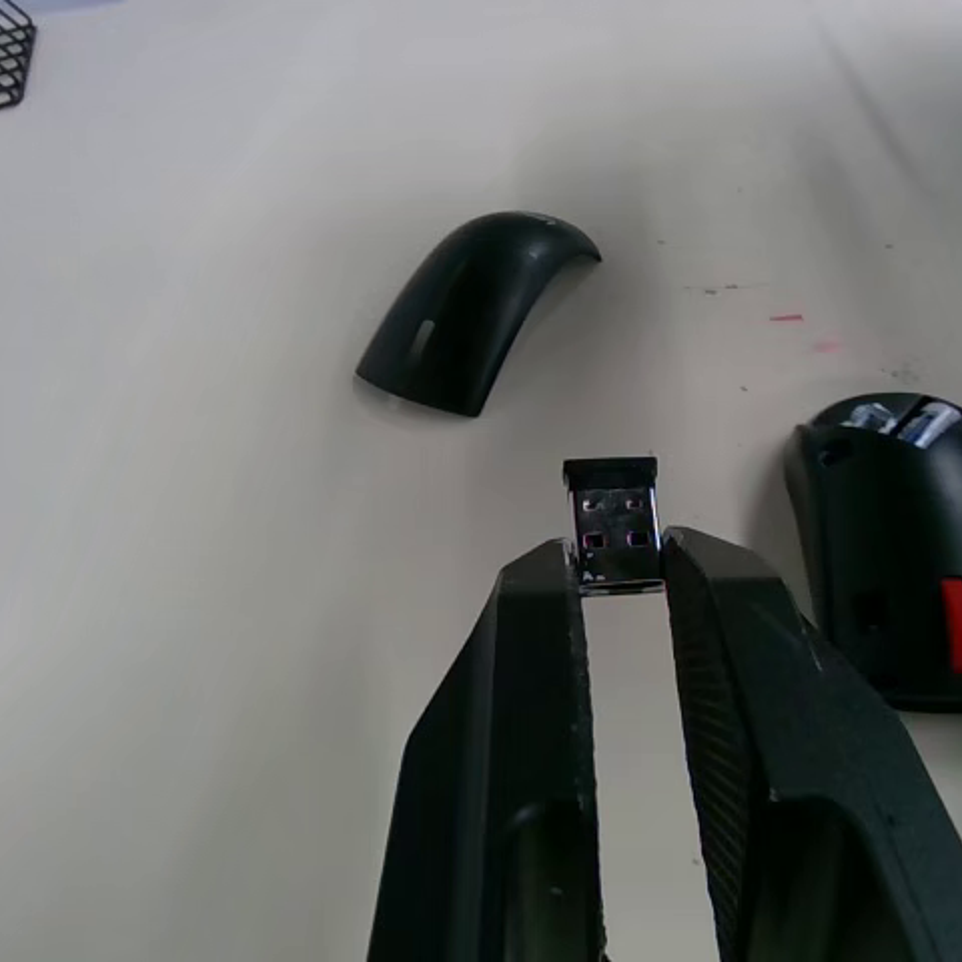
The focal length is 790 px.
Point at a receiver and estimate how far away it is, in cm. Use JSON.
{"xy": [612, 524], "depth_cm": 10.9}
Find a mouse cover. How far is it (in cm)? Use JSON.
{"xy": [469, 309], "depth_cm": 28.6}
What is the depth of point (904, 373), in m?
0.26
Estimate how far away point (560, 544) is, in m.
0.10
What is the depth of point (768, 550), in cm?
22.8
